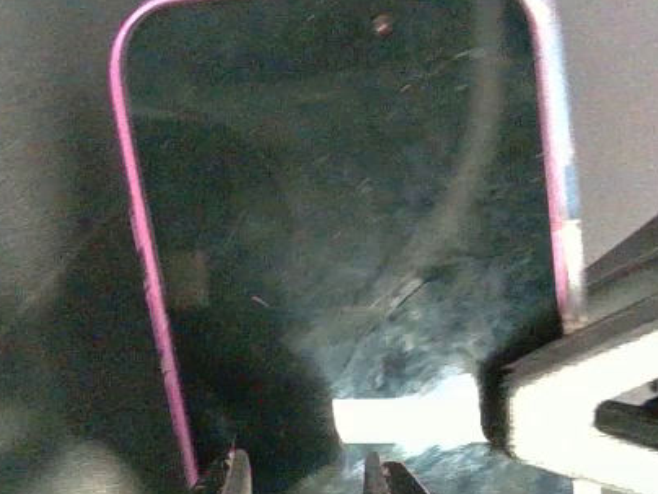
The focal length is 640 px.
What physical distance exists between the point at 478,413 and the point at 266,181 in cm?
5.5

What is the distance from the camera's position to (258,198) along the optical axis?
10.4 centimetres

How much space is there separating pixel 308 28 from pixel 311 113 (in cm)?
1.3

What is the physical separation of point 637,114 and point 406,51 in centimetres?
20.2

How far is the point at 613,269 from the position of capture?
0.134m

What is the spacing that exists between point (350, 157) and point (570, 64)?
0.157 metres

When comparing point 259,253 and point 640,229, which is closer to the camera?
point 259,253

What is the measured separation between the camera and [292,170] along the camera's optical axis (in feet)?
0.339

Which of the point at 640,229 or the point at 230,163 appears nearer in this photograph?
the point at 230,163

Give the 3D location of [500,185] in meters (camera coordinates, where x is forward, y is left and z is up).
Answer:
(0.107, -0.028, 0.010)

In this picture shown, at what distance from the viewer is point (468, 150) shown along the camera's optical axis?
0.347 feet

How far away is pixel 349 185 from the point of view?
0.105 m

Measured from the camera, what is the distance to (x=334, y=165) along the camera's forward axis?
4.10 inches

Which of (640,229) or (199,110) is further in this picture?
(640,229)

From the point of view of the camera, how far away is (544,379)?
0.353ft

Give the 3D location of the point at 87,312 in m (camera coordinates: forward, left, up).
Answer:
(0.107, 0.041, -0.011)

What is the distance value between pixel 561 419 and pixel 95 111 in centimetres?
9.6

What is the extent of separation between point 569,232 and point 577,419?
3.2 centimetres

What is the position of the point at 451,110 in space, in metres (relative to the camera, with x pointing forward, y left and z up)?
(0.105, -0.020, 0.022)

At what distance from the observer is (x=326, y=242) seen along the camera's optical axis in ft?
0.347

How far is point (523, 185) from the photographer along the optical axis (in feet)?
0.354
